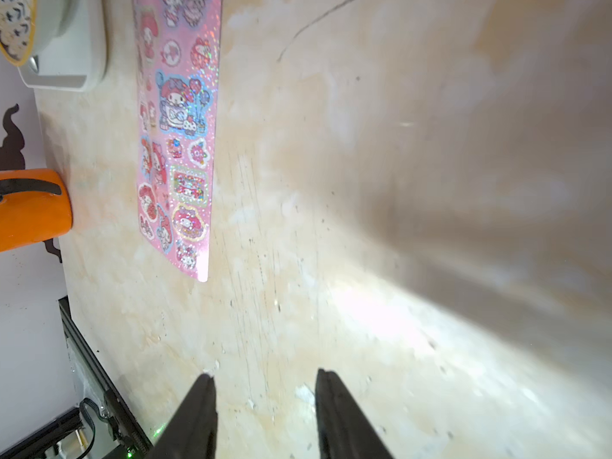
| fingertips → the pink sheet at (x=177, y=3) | 17.8cm. |
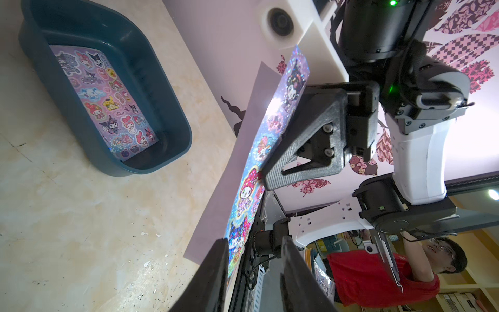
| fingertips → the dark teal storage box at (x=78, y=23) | 38.9cm. |
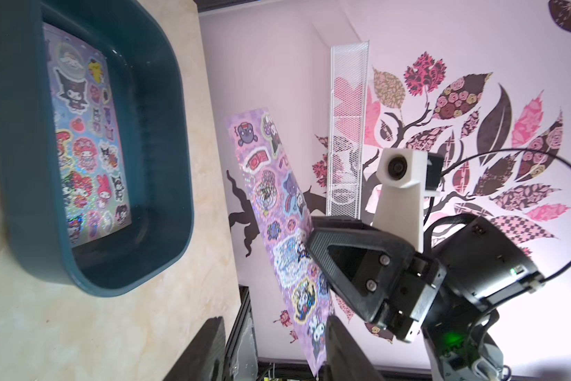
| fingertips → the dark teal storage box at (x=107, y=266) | 20.3cm. |
